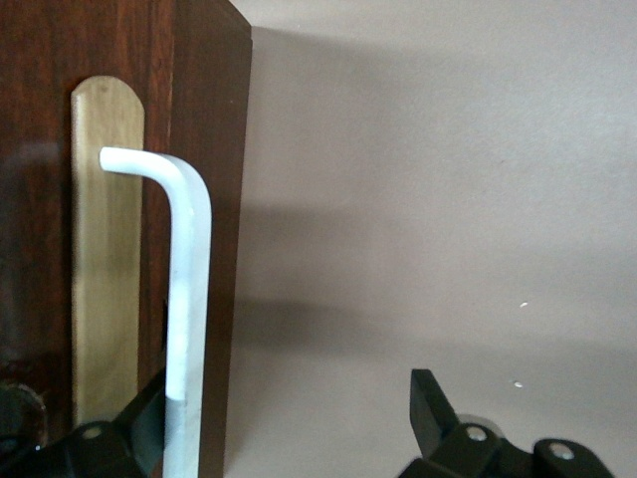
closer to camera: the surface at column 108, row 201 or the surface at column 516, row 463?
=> The surface at column 516, row 463.
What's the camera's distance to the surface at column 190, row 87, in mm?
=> ~179 mm.
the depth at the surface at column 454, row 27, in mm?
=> ~231 mm.
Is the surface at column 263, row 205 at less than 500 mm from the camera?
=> Yes.
